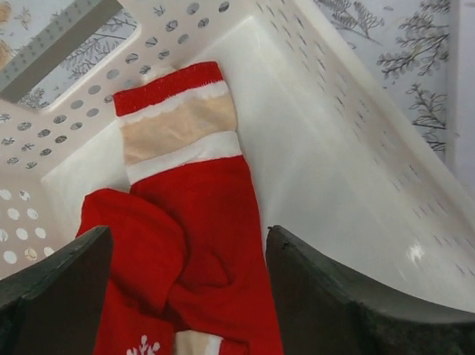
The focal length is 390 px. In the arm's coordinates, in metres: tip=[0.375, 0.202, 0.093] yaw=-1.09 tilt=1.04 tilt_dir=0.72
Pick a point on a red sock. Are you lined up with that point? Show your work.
Red sock: pixel (184, 159)
Spot straight below the gripper: (241, 234)
Offset right in the image ≈ -0.033 m
Offset up in the image ≈ 0.045 m
Image right, in the arm's axes = (cos(yaw), sin(yaw)) = (cos(-1.09), sin(-1.09)) = (0.462, -0.887)
Image up, in the arm's axes = (-sin(yaw), cos(yaw)) = (0.887, 0.462)
Move = offset right × image right + offset up × image up = -0.033 × (0.462, -0.887) + 0.045 × (0.887, 0.462) = (0.025, 0.050) m
Goal = tip + move = (0.375, 0.202) + (0.025, 0.050) = (0.400, 0.252) m
Length of the move = √(0.025² + 0.050²) = 0.056 m
Lined up (within 0.02 m)? 0.056 ≥ 0.02, so no
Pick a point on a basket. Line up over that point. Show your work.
Basket: pixel (356, 186)
Spot straight below the gripper: (241, 234)
Offset right in the image ≈ 0.063 m
Offset up in the image ≈ 0.025 m
Image right, in the arm's axes = (cos(yaw), sin(yaw)) = (cos(-1.09), sin(-1.09)) = (0.462, -0.887)
Image up, in the arm's axes = (-sin(yaw), cos(yaw)) = (0.887, 0.462)
Move = offset right × image right + offset up × image up = 0.063 × (0.462, -0.887) + 0.025 × (0.887, 0.462) = (0.051, -0.044) m
Goal = tip + move = (0.375, 0.202) + (0.051, -0.044) = (0.426, 0.158) m
Length of the move = √(0.051² + (-0.044)²) = 0.067 m
Lined up before moving (within 0.02 m)? 0.067 ≥ 0.02, so no
